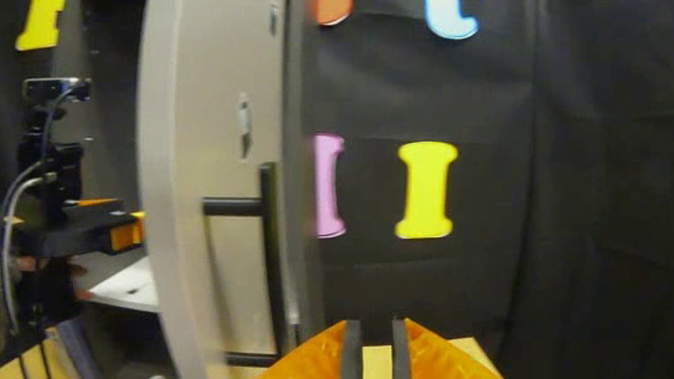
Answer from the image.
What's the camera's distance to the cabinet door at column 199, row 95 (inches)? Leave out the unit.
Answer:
6.5
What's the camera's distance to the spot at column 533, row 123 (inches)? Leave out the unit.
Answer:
42.1
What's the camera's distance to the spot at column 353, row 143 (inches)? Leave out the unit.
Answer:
40.6
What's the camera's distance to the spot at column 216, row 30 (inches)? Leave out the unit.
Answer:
7.1
